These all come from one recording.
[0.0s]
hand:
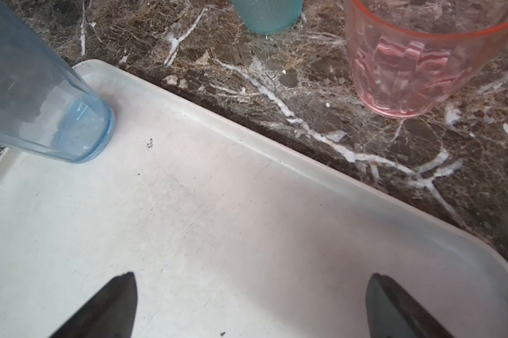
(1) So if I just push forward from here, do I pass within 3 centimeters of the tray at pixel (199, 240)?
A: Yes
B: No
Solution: B: No
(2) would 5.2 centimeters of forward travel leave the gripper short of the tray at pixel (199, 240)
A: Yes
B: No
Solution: A: Yes
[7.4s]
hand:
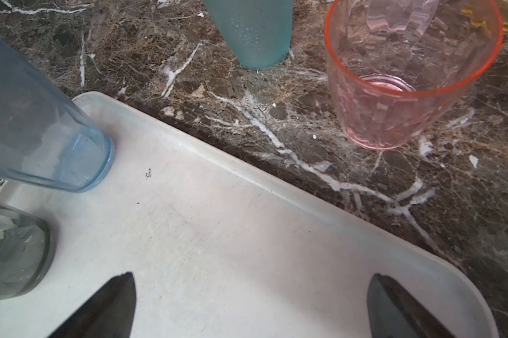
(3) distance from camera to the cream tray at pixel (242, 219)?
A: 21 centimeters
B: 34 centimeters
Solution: A: 21 centimeters
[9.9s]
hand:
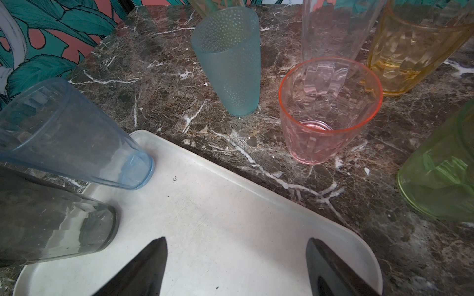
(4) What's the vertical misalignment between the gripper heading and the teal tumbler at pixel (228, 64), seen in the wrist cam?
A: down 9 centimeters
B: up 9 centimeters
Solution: B: up 9 centimeters
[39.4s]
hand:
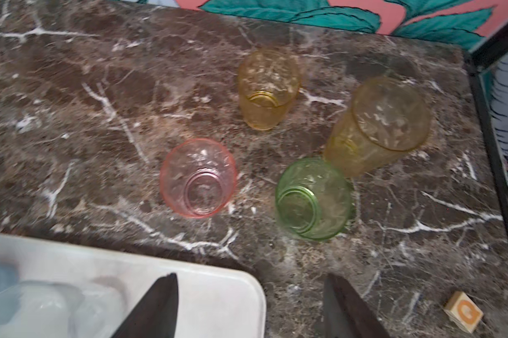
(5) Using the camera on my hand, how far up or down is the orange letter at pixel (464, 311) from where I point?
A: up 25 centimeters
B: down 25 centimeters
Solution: B: down 25 centimeters
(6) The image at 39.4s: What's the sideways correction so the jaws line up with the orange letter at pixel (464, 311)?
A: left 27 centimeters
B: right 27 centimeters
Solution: B: right 27 centimeters
